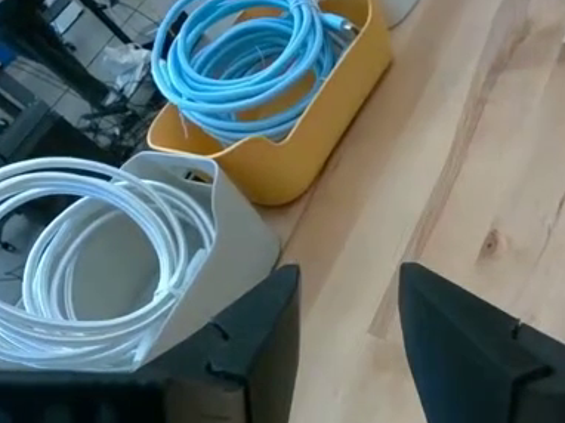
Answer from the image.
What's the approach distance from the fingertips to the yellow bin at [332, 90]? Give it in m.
0.274m
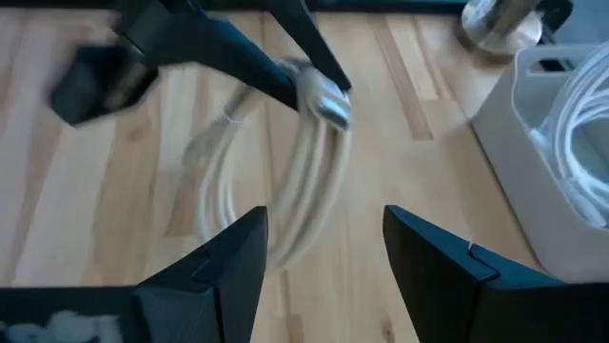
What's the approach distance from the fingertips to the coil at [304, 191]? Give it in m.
0.020m
